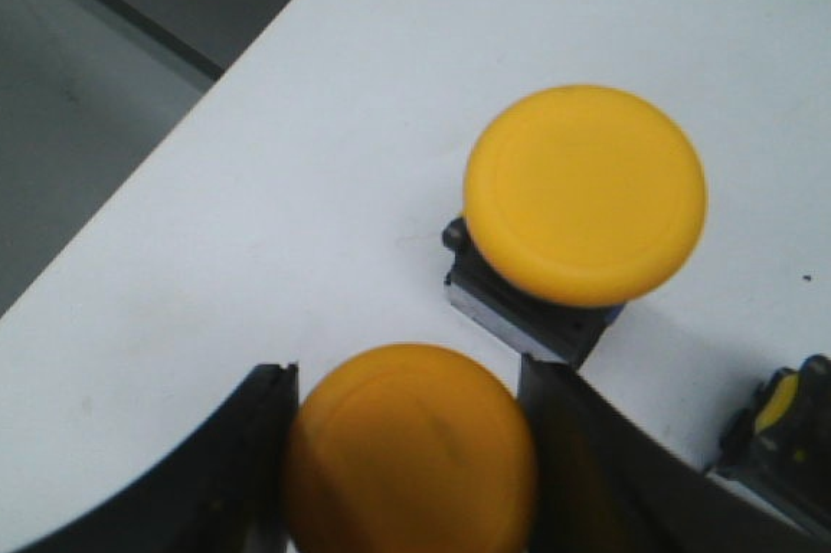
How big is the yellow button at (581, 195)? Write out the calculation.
Actual span: about 3.8 cm
Edge pixels: (464, 195), (704, 195)
Span in the image = 704 - 464 = 240 px
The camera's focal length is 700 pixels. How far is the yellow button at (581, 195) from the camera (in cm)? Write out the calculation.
Depth = focal length * actual span / span in the image = 700 * 3.8 / 240 = 11.1 cm
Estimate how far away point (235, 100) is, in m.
0.21
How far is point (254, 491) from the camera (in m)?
0.09
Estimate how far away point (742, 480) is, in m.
0.14
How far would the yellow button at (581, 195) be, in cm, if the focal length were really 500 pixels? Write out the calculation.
Depth = focal length * actual span / span in the image = 500 * 3.8 / 240 = 7.9 cm
